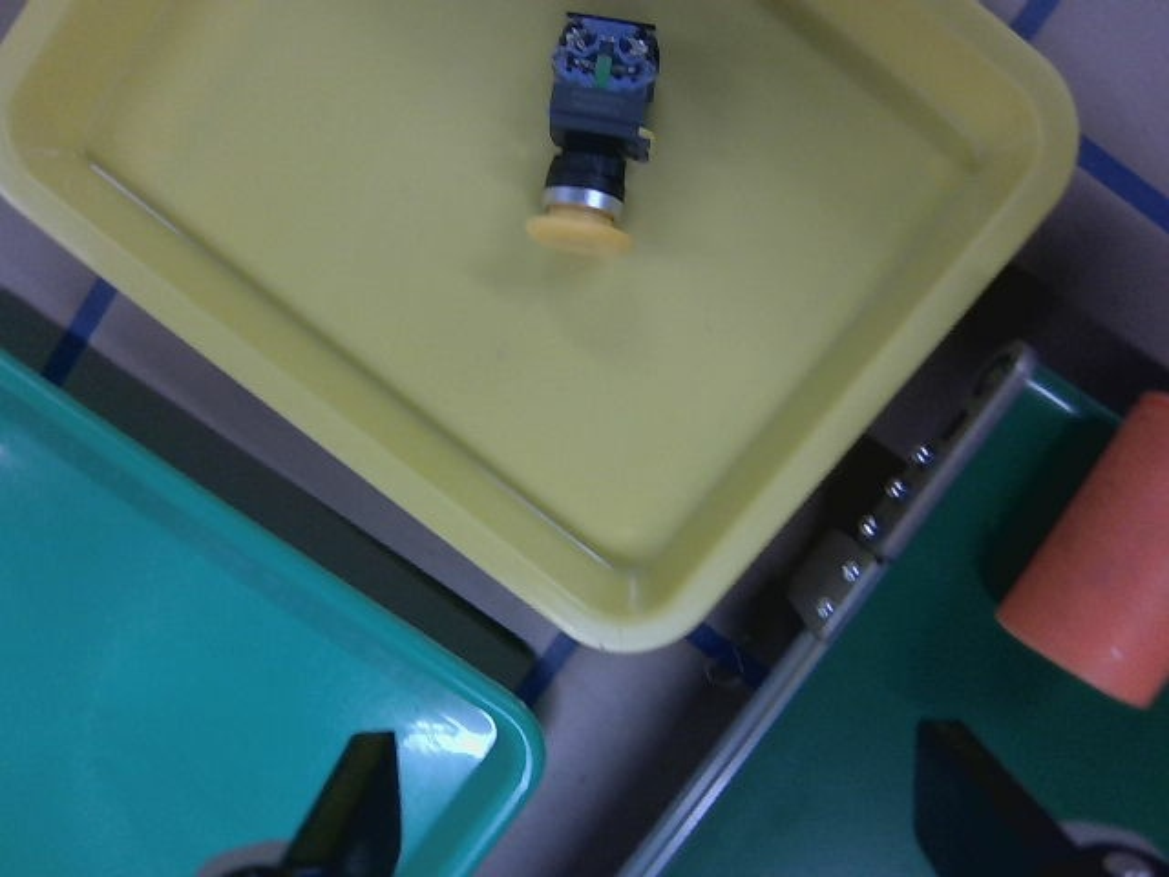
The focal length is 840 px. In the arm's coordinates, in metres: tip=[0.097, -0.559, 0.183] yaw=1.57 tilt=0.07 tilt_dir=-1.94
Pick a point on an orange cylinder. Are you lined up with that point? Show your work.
Orange cylinder: pixel (1085, 603)
Where the gripper would land: (650, 556)
Offset right in the picture ≈ 0.128 m
Offset up in the picture ≈ 0.002 m
Picture right, in the arm's axes = (cos(yaw), sin(yaw)) = (cos(1.57), sin(1.57)) = (0.001, 1.000)
Picture up, in the arm's axes = (-sin(yaw), cos(yaw)) = (-1.000, 0.001)
Move = offset right · picture right + offset up · picture up = 0.128 · (0.001, 1.000) + 0.002 · (-1.000, 0.001) = (-0.002, 0.128) m
Goal = tip + move = (0.097, -0.559) + (-0.002, 0.128) = (0.095, -0.431) m
Length of the move = √((-0.002)² + 0.128²) = 0.128 m
Lined up (within 0.02 m)? 0.128 ≥ 0.02, so no
